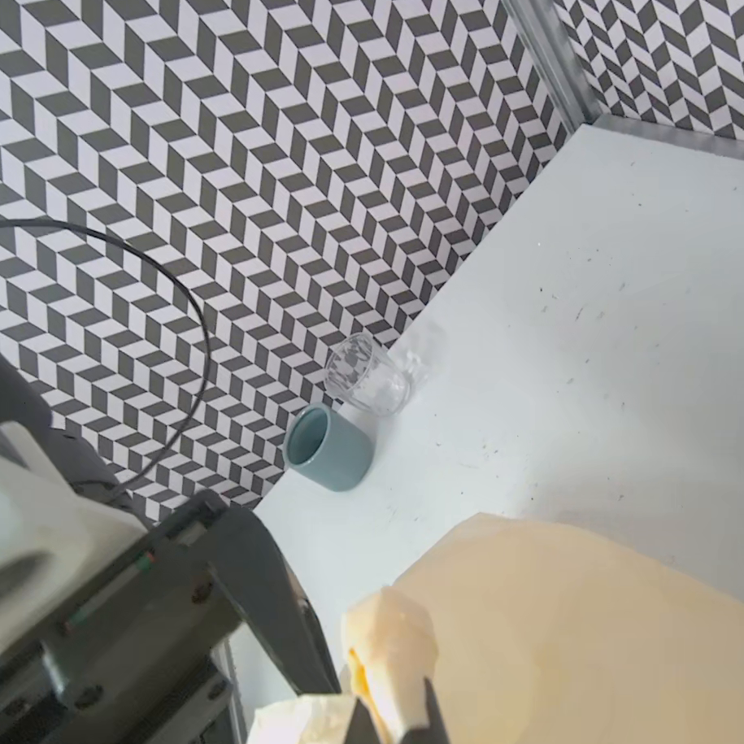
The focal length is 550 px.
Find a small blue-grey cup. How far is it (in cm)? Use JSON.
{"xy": [329, 450], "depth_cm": 58.0}
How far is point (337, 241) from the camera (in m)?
0.646
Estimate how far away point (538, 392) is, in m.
0.499
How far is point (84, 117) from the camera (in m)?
0.495
